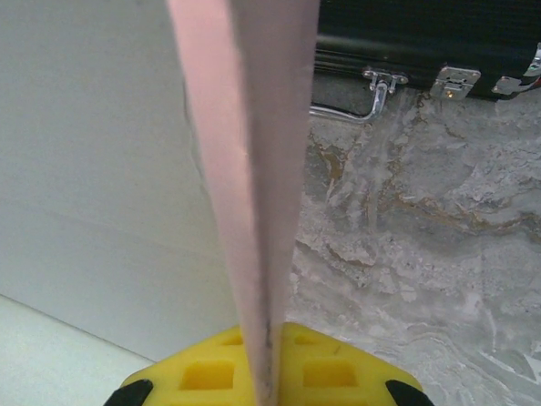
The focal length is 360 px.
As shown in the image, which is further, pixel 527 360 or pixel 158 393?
pixel 527 360

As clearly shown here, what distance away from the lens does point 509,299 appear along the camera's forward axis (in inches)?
10.47

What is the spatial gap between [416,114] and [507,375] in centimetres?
21.2

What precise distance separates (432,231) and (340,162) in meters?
0.093

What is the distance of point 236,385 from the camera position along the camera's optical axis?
0.207 feet

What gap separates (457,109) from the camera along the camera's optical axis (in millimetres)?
300

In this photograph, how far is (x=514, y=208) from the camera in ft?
0.911

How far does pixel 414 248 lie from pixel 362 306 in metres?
0.062

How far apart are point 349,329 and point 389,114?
0.602 ft

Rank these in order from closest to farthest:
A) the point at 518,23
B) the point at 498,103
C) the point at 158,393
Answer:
the point at 158,393, the point at 518,23, the point at 498,103

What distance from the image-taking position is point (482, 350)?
262mm

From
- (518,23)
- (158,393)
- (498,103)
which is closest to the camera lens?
(158,393)

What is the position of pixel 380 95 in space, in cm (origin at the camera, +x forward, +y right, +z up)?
(28.9, 8.8, 8.7)

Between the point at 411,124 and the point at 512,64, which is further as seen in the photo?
the point at 411,124

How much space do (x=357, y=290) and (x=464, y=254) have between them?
8.7 cm

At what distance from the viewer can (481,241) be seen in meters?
0.277

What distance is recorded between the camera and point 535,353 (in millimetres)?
256

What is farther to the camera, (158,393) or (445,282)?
(445,282)

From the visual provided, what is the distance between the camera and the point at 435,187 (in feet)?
0.954

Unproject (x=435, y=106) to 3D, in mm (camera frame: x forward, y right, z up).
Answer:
(304, 140, 82)

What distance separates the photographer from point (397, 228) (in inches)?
11.41

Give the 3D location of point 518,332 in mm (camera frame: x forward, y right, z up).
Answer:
(261, 182, -95)

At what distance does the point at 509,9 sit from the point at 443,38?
45 millimetres
